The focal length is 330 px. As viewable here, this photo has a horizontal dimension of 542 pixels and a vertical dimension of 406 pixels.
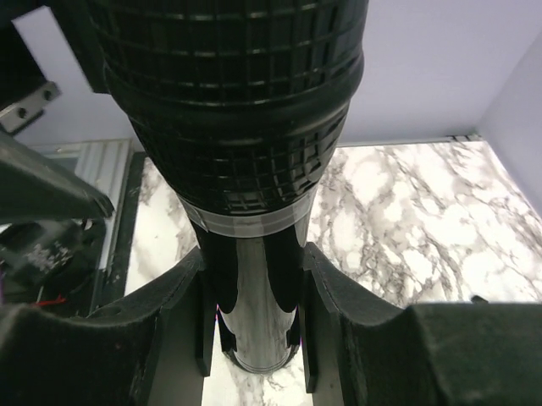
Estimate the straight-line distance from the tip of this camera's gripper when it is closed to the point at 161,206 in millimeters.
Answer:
466

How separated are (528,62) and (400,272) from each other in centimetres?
46.0

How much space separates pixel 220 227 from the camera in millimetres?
85

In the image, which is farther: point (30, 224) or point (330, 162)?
point (330, 162)

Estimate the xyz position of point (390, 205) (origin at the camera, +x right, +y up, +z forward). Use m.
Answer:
(0.210, -0.002, 0.592)

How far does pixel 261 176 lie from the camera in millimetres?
67

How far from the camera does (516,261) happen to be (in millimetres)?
536

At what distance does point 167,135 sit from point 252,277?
56 millimetres

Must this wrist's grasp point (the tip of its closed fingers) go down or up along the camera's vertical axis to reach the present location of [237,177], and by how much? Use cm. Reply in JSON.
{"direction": "up", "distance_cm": 2.5}

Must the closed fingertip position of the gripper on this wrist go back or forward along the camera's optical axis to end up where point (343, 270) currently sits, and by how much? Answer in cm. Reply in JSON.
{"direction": "forward", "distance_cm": 36.9}

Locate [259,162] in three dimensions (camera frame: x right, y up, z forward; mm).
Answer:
(-3, 8, 64)

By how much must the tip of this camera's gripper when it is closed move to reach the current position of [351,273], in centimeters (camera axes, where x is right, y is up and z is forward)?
(12.8, -8.7, 36.6)

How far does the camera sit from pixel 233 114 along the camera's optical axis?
0.055 m

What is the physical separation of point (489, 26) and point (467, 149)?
0.229 m

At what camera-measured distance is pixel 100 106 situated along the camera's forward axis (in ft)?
1.956

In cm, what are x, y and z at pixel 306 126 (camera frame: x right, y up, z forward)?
(0.6, 1.4, 6.1)

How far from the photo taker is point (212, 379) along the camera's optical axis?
42.4cm

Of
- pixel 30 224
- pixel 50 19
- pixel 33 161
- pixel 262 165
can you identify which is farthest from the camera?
pixel 50 19

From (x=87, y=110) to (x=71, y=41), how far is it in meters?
0.475

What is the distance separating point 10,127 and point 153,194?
425mm

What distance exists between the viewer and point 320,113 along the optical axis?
0.198ft

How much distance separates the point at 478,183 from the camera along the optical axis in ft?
2.067

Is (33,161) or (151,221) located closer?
(33,161)

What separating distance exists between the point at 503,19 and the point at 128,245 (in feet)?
2.360

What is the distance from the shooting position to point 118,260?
20.42 inches

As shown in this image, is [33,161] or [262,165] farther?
[33,161]

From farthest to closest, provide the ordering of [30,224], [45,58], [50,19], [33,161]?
[45,58]
[50,19]
[30,224]
[33,161]
